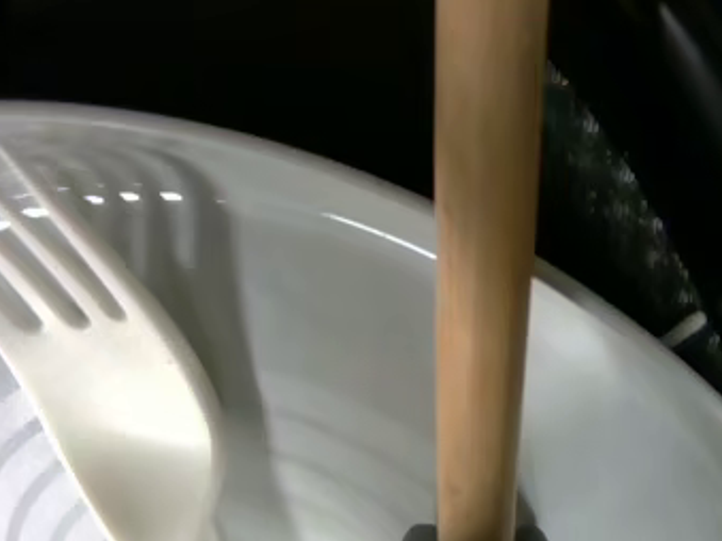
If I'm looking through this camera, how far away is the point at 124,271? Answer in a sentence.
From the lens, the point at 124,271 is about 3.7 in away.
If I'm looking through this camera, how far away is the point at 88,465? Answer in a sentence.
From the lens, the point at 88,465 is about 4.1 in away.
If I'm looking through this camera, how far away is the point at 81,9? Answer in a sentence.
From the lens, the point at 81,9 is about 3.5 in away.
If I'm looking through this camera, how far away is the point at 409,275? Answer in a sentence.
From the lens, the point at 409,275 is about 3.1 in away.
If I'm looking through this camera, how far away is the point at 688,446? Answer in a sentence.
From the lens, the point at 688,446 is about 3.0 in away.
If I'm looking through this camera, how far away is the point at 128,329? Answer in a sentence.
From the lens, the point at 128,329 is about 3.8 in away.
